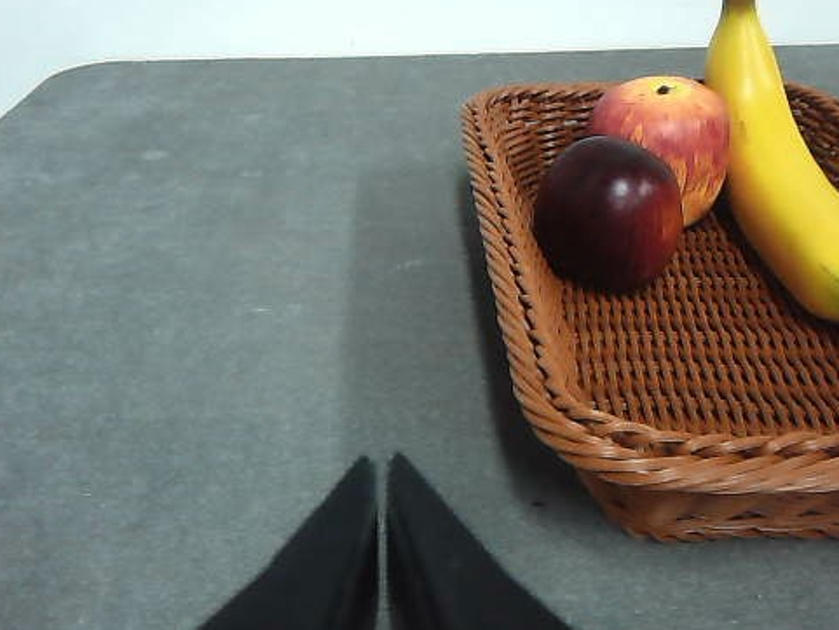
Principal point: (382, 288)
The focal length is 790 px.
Q1. in camera coordinates (x right, y down, z forward), what is the position of the banana? use mm.
A1. (173, -16, 315)

Q2. Give the position of the red apple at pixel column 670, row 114 in the camera frame (x right, y down, z forward), in mm.
A2. (131, -79, 361)

